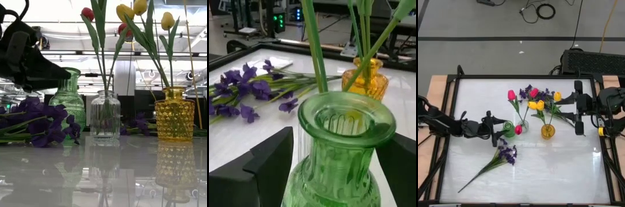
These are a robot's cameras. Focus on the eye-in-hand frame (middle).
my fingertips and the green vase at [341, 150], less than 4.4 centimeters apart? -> Yes
